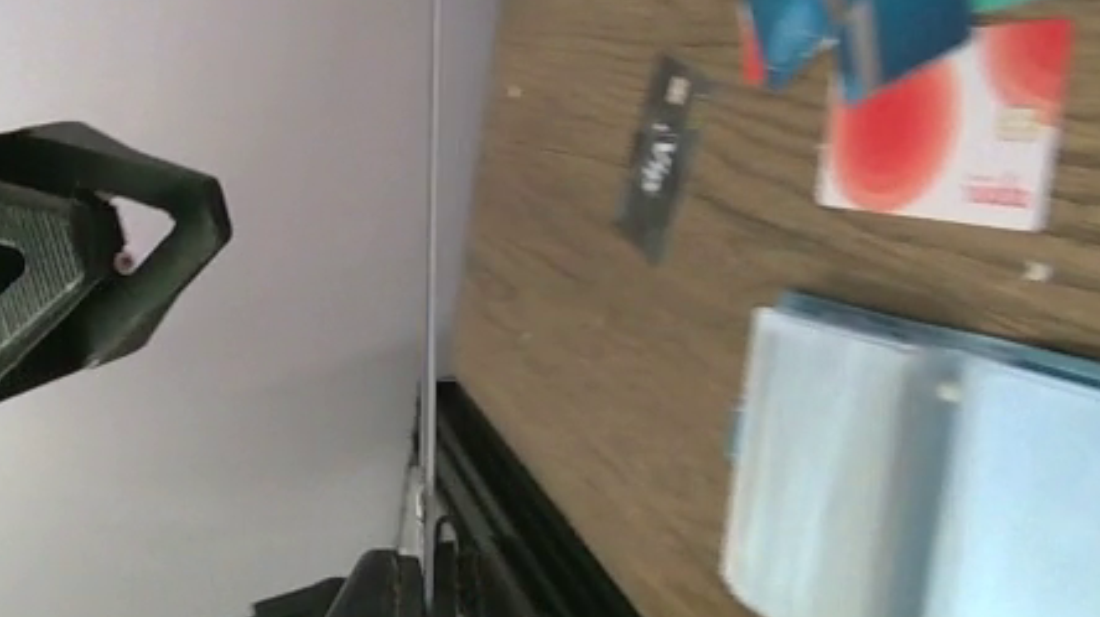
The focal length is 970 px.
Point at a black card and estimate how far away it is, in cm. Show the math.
Pixel: (667, 144)
Opposite edges: (637, 245), (685, 65)
Apparent size = √((685 − 637)² + (245 − 65)²) = 186 px
True size ≈ 8.3 cm
Distance from the camera = focal length × true size / apparent size = 970 × 8.3 / 186 = 43.3 cm
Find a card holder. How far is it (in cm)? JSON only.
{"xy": [969, 519], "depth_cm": 24.7}
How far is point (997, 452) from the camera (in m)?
0.240
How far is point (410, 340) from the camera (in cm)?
77.3
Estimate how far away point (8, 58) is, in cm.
65.3
